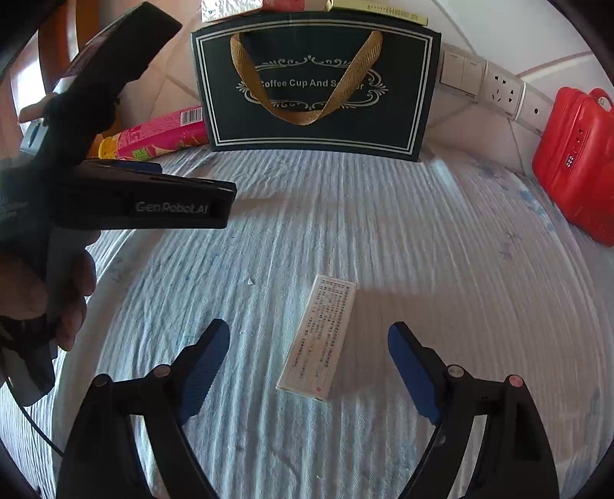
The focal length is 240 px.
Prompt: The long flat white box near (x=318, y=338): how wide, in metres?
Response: Around 0.027 m.

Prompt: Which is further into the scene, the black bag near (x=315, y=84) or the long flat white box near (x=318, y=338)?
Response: The black bag.

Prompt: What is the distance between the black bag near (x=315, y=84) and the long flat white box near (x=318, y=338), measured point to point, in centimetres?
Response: Around 23.7 cm.

